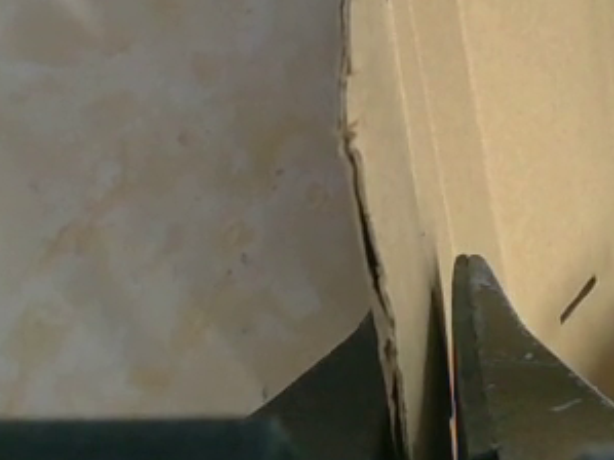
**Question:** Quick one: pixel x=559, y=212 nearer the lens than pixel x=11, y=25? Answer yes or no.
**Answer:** no

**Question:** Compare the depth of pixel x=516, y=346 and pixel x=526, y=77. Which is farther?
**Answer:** pixel x=526, y=77

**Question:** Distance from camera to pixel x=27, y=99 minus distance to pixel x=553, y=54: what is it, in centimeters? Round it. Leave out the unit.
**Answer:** -7

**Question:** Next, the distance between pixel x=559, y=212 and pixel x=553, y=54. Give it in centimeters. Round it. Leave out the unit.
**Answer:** 6

